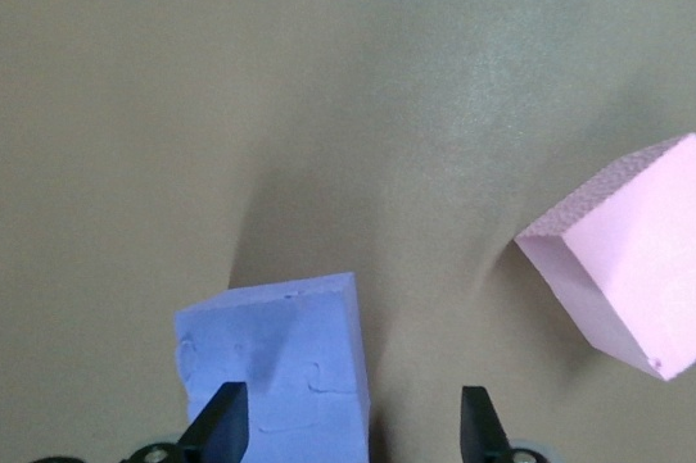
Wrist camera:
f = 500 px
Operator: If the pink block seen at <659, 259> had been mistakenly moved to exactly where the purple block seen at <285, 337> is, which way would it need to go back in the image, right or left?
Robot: right
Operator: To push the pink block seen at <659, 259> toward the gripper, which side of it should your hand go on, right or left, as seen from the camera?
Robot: right
